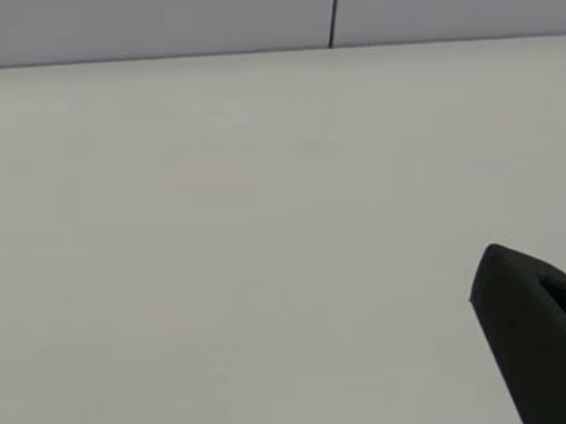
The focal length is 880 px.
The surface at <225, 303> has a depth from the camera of 0.493m.
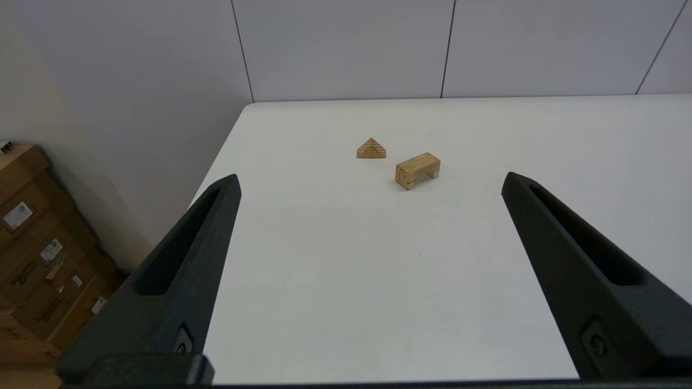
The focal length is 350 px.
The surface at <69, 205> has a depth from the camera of 1.005m.
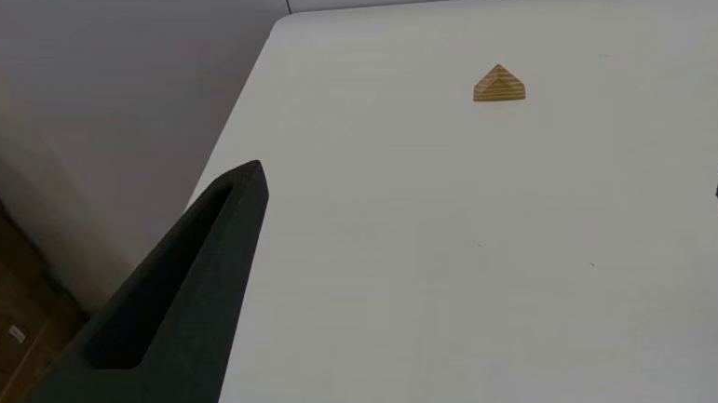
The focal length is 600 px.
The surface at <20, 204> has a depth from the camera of 1.151m.
